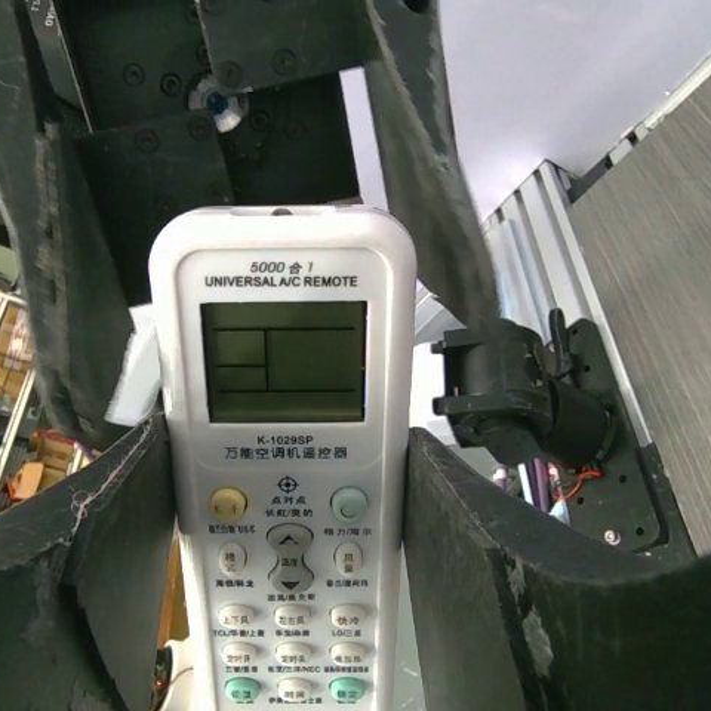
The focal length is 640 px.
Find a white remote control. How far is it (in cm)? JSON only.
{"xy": [280, 280], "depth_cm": 11.4}
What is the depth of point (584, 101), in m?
0.615
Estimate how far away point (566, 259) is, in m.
0.598
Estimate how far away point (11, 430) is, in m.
3.500
